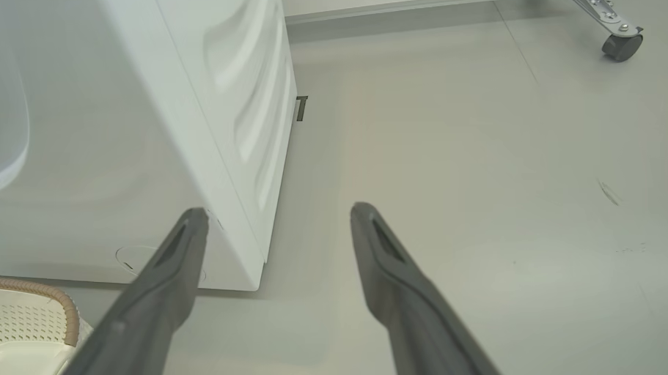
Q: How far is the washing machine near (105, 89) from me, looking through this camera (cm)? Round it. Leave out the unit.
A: 21
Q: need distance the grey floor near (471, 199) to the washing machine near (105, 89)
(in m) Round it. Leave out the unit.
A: 0.49
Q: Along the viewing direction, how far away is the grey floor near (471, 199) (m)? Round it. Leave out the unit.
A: 0.55
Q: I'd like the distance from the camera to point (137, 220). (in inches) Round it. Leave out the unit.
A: 13
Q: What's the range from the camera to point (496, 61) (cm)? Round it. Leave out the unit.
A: 75
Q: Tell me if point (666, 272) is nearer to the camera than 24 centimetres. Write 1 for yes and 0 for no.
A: 0
